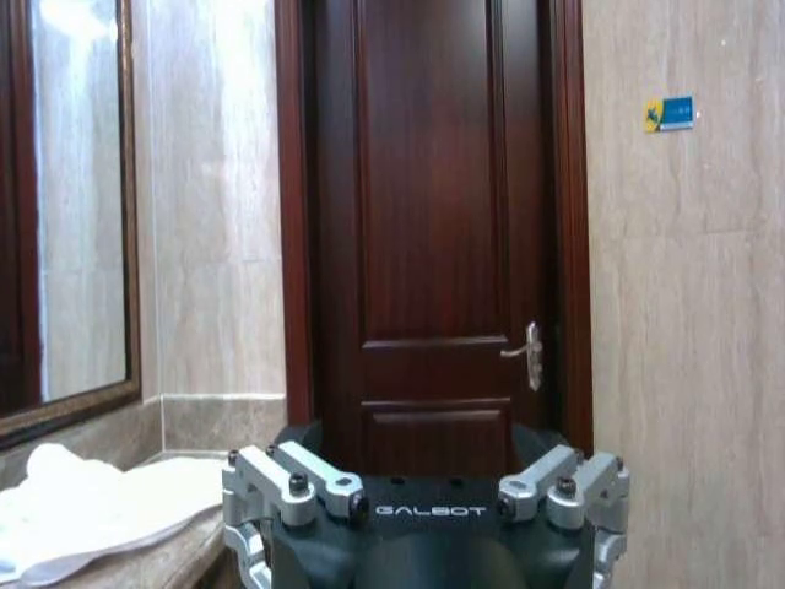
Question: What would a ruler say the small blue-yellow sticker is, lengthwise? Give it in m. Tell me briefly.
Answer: 0.122 m.

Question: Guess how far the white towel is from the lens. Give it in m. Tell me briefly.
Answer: The white towel sits about 0.694 m away.

